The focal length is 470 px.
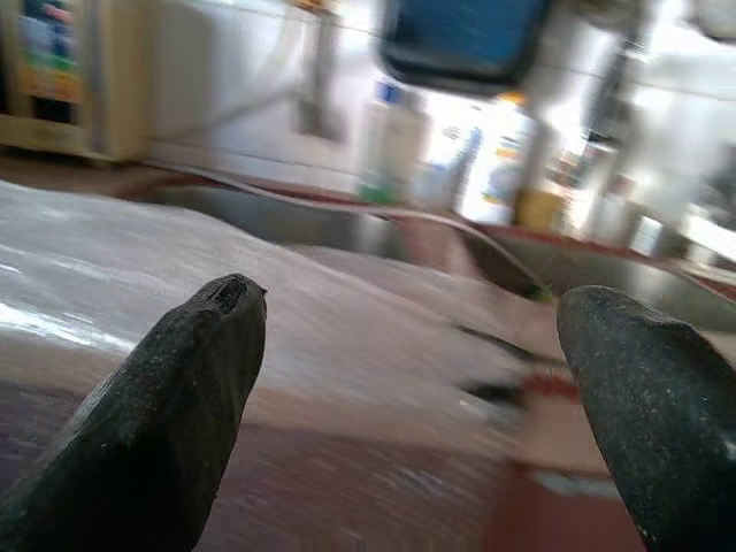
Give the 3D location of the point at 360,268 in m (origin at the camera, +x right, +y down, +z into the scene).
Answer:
(-0.005, 0.000, 0.439)

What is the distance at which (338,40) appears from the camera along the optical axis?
30.89 inches

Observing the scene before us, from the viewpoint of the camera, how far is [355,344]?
330 mm

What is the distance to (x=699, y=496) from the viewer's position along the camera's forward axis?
0.197 feet

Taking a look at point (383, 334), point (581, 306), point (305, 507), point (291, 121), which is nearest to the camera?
point (581, 306)

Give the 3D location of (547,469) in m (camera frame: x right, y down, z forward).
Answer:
(0.148, 0.164, 0.368)

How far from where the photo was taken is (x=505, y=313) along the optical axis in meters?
0.43

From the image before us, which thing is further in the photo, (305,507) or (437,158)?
(437,158)

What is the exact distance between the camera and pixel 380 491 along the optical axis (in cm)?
36.7

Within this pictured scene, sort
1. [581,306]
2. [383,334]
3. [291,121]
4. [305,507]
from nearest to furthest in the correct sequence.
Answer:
[581,306] → [383,334] → [305,507] → [291,121]

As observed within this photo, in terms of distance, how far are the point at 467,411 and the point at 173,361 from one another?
288mm

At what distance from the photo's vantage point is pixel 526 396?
0.33 meters

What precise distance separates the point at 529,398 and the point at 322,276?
18.7 cm

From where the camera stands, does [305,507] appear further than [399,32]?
No

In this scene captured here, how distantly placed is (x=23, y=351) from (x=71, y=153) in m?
0.49

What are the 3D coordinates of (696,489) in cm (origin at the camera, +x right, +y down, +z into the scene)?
(4.4, 3.0, 6.1)

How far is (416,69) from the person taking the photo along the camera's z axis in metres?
0.76

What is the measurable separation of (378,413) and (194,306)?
26.2 centimetres

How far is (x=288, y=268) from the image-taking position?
38.3 cm

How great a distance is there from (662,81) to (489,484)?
75.6 centimetres

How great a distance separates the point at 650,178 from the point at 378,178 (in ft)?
1.56

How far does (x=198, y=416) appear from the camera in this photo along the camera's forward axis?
0.07 meters

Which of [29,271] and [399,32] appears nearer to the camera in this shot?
[29,271]
